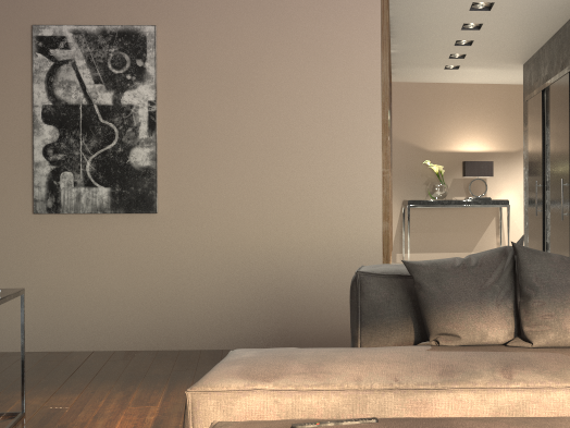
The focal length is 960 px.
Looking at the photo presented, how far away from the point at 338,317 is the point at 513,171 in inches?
308

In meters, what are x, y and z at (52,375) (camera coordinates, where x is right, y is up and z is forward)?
(-1.23, -0.87, 5.47)

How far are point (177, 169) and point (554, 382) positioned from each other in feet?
12.0

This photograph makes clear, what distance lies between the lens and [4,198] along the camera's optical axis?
630 centimetres

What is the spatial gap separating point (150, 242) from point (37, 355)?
0.94m

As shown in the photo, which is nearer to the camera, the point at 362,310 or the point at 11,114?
the point at 362,310

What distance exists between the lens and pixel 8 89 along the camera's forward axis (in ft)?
20.6

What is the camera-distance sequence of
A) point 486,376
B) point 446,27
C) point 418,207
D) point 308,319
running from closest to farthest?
point 486,376 → point 308,319 → point 446,27 → point 418,207

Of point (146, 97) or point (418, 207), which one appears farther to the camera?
point (418, 207)

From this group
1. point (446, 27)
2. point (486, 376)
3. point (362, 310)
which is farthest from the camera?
point (446, 27)

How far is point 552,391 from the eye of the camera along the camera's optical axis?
114 inches

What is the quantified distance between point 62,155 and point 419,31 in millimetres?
4007

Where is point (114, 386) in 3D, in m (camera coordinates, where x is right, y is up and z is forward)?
(-0.85, -0.87, 5.11)

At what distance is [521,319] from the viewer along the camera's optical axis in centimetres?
338

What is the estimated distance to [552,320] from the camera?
3322 millimetres

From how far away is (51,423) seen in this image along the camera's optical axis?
171 inches

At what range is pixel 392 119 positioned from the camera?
1315 cm

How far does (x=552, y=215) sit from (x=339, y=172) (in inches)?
142

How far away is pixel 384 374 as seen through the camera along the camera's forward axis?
3.06m

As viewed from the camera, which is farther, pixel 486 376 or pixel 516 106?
pixel 516 106

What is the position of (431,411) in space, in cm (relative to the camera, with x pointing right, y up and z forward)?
(45, -61, 294)

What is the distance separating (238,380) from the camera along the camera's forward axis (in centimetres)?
308

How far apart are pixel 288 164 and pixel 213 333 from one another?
45.5 inches
